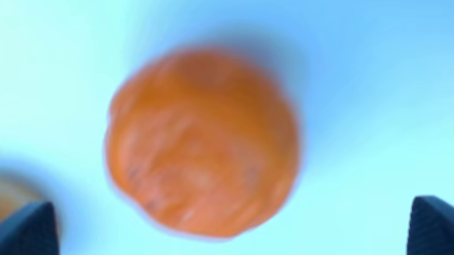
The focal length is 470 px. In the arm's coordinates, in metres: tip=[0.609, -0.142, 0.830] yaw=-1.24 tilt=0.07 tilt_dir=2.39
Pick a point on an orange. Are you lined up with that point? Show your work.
Orange: pixel (203, 160)
Going straight down, the gripper lands at: (231, 113)
Offset right in the picture ≈ -0.010 m
Offset up in the picture ≈ -0.018 m
Picture right, in the arm's axes = (cos(yaw), sin(yaw)) = (cos(-1.24), sin(-1.24)) = (0.325, -0.946)
Picture up, in the arm's axes = (-sin(yaw), cos(yaw)) = (0.946, 0.325)
Move = offset right × picture right + offset up × picture up = -0.010 × (0.325, -0.946) + (-0.018) × (0.946, 0.325) = (-0.020, 0.004) m
Goal = tip + move = (0.609, -0.142) + (-0.020, 0.004) = (0.589, -0.138) m
Distance to move = √((-0.020)² + 0.004²) = 0.02040 m
Lined up (within 0.02 m)? 0.02040 ≥ 0.02, so no
